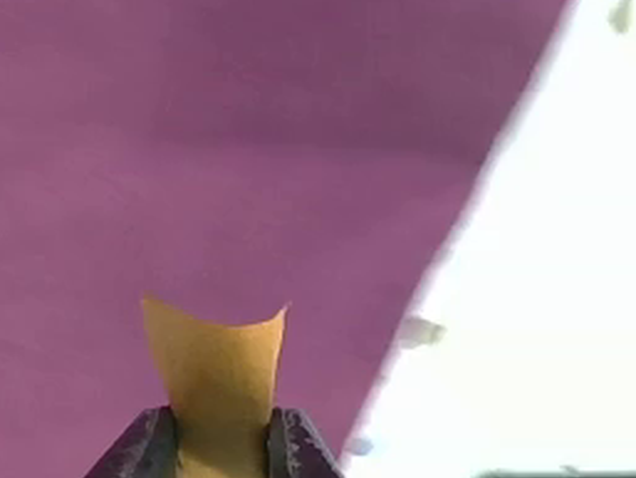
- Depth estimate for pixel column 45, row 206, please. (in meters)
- 0.248 m
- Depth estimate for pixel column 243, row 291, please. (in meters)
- 0.297 m
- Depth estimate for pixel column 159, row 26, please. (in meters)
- 0.234 m
